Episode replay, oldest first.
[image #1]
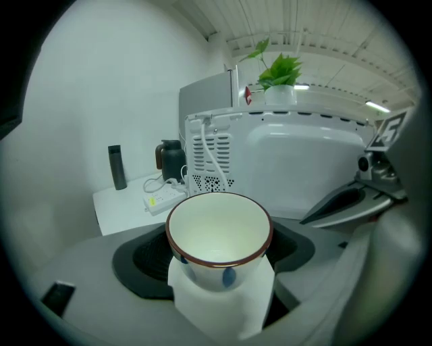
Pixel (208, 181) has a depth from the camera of 24.4 centimetres.
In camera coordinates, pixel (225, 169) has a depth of 21.2 centimetres.
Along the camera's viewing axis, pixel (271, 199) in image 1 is 18.1 centimetres out.
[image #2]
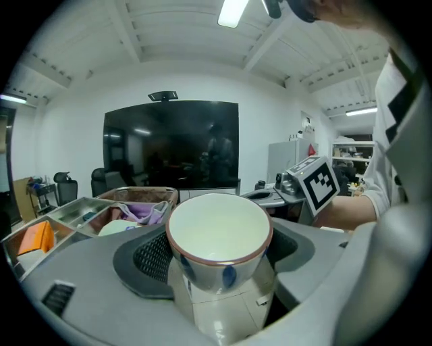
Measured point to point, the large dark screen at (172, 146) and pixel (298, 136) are 147.8 centimetres apart.
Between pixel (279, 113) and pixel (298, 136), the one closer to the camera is pixel (298, 136).
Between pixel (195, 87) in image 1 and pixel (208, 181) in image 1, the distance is 84.4 centimetres.
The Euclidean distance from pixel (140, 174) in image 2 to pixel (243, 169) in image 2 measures 122.9 centimetres.
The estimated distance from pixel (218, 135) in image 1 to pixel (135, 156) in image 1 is 63.6 centimetres.
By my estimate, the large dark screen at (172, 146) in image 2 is 71.1 centimetres from the camera.
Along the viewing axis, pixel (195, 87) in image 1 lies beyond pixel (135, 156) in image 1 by 13.8 centimetres.
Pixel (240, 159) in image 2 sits 140.9 centimetres from the camera.
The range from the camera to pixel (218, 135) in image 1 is 20.3 centimetres.
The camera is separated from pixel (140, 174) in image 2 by 70.8 centimetres.
